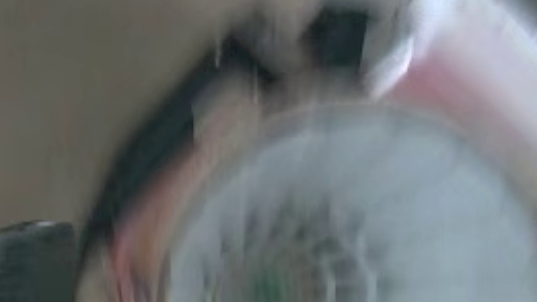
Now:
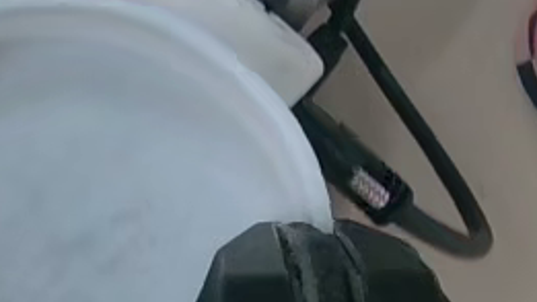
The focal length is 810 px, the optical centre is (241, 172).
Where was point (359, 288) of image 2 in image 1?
on the gripper
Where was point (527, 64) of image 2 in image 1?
out of view
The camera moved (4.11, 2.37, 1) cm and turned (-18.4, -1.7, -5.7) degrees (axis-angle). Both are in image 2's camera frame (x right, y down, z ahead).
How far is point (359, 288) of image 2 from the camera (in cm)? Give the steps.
In image 1: it moves with the camera, so can't triangulate
Depth ≈ 7.2 cm
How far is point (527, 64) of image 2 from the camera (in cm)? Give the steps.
In image 1: out of view, so can't triangulate
Depth ≈ 29.6 cm
